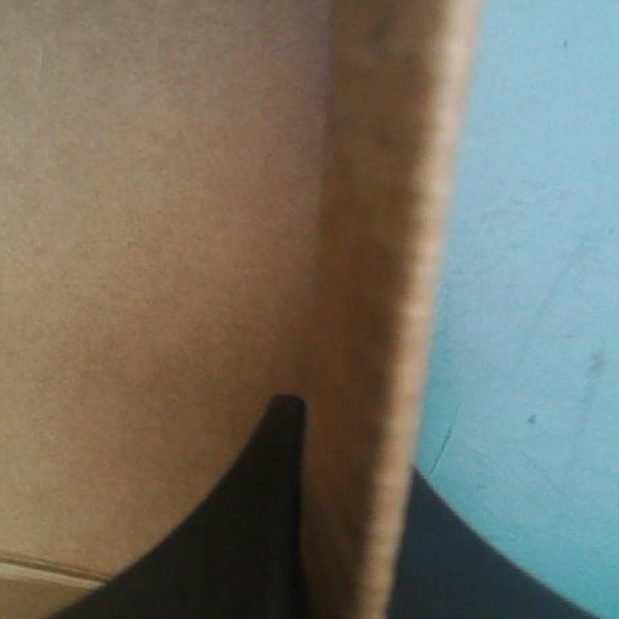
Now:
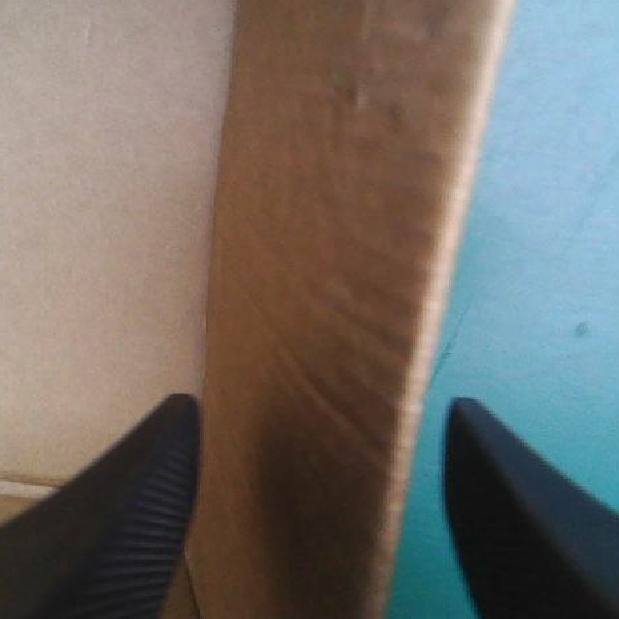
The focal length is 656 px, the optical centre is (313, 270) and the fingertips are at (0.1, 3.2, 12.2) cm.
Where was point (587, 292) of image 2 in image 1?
[532, 396]
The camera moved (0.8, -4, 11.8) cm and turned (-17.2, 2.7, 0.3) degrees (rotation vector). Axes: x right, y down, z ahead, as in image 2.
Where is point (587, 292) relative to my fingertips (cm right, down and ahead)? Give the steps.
Match in image 1: (532, 396)
Lens distortion: small
Corrected for the turn = (532, 396) rotated by (17.2, -2.7, -0.3) degrees = (496, 196)
Shift in y = 196 - 292 = -96 px
Pixels from centre = 196 - 270 = -74 px
Depth = (focal length × move down - pixels from centre × move ahead) / shift = (656 × (-4) - (-74) × 11.8) / (-96) = (-2624 - (-873.2)) / (-96) = -1750.8 / (-96) = 18.2 cm
Right of the camera = (x - centre x) × depth / focal length = (587 - 313) × 18.2 / 656 = 7.6 cm
Down from the camera = (y - centre y) × depth / focal length = (292 - 270) × 18.2 / 656 = 0.6 cm
Offset = (right, down, depth) - fingertips = (7.6, 0.6, 18.2) - (0.1, 3.2, 12.2) = (7.5, -2.6, 6.0) cm
Between the fingers? no
